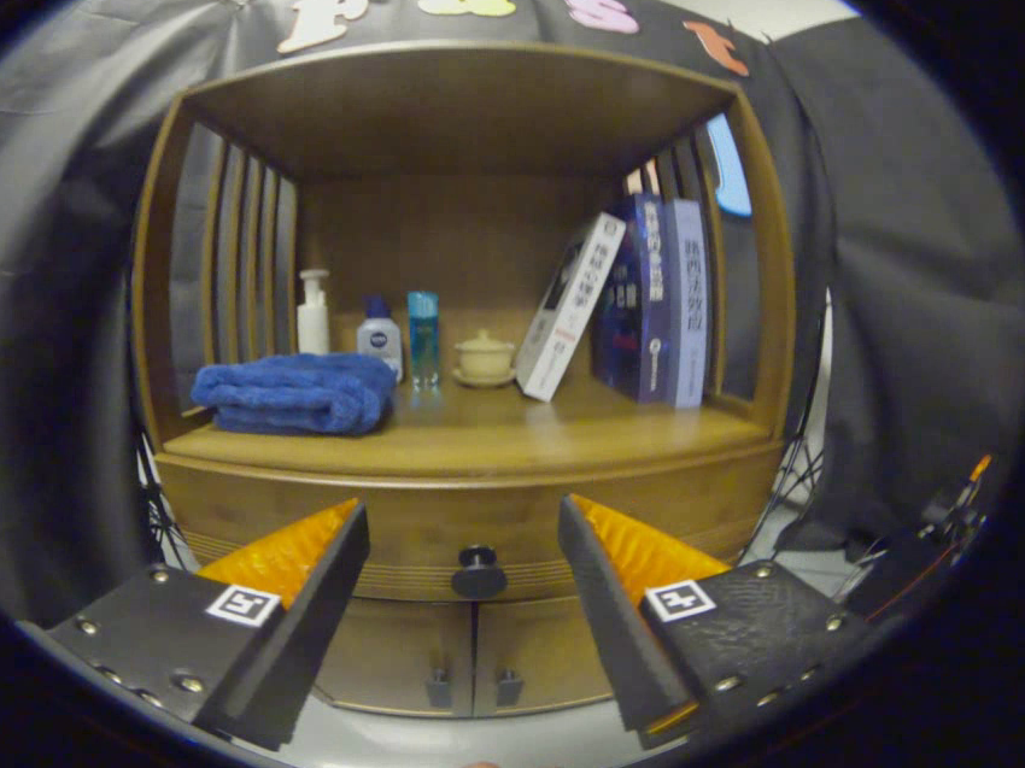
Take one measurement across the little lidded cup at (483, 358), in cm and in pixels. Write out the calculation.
Real size ~ 7.4 cm
Opposite edges: (455, 357), (513, 360)
Size in pixels = sqrt((513 - 455)**2 + (360 - 357)**2) = 58 px
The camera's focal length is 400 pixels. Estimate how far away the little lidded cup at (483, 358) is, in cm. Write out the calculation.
Distance = focal length * real size / size in pixels = 400 * 7.4 / 58 = 51.0 cm
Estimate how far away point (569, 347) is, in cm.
42.2
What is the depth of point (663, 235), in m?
0.377
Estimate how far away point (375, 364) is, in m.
0.401
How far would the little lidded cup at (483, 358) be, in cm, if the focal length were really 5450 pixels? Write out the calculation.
Distance = focal length * real size / size in pixels = 5450 * 7.4 / 58 = 695.3 cm
